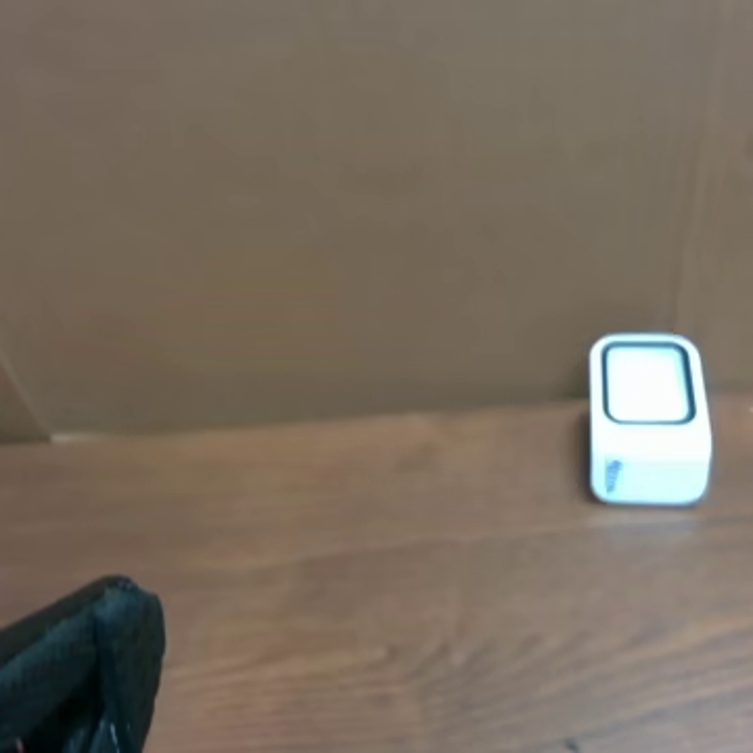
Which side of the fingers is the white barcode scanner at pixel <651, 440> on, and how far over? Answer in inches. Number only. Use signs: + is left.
-5.3

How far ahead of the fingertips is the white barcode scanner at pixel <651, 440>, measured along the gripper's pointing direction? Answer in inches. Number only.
14.8

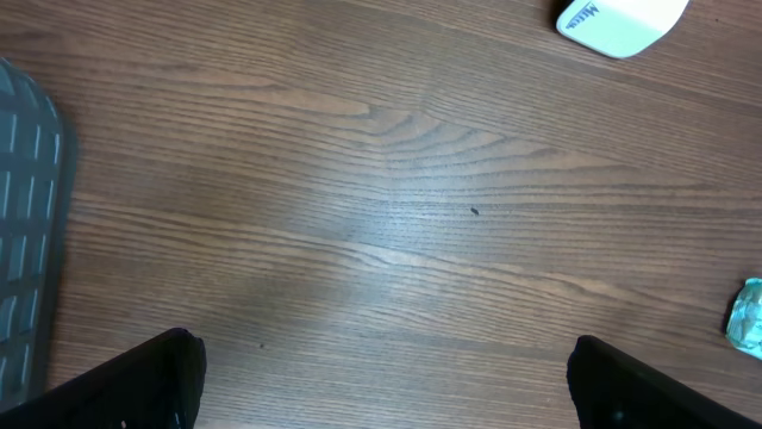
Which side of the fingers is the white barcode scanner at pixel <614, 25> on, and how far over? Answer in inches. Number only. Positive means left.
-8.2

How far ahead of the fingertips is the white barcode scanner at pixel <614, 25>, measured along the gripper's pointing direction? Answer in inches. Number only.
12.3

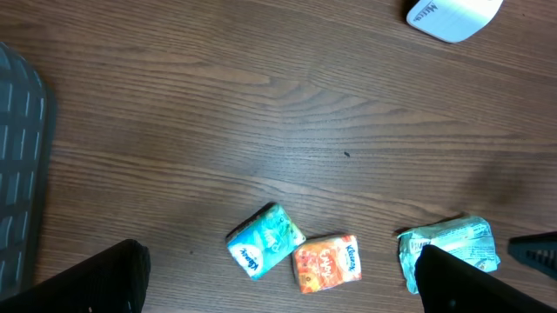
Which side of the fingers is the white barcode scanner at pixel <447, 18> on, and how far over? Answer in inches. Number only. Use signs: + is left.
-8.1

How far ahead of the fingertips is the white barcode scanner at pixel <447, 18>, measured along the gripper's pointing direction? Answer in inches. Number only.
12.3

